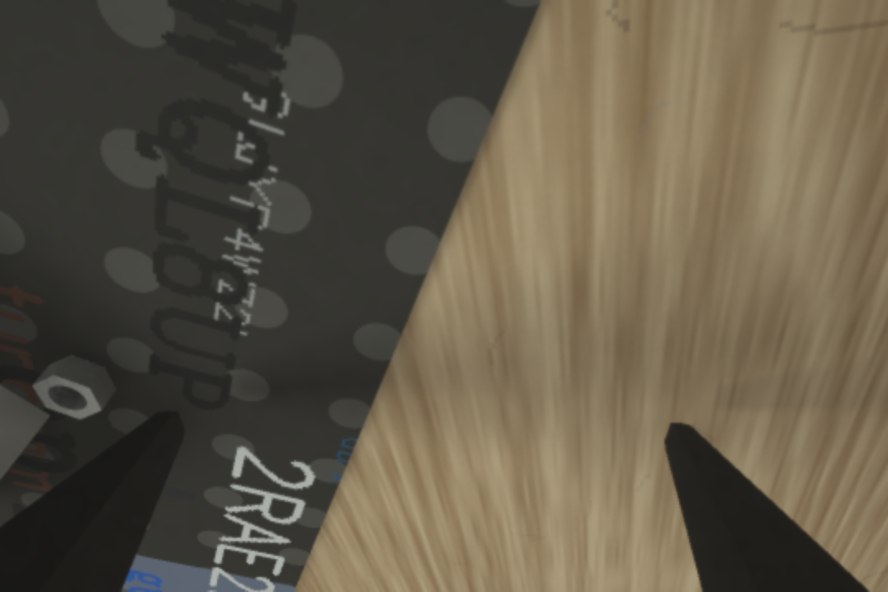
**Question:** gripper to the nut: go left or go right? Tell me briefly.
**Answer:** I'd say left.

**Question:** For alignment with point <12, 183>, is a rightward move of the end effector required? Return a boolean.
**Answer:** false

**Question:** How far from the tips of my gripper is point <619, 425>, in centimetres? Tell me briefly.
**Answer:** Distance is 3.6 centimetres.

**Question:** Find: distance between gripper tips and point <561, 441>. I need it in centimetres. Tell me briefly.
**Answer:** Point <561, 441> is 2.9 centimetres away.

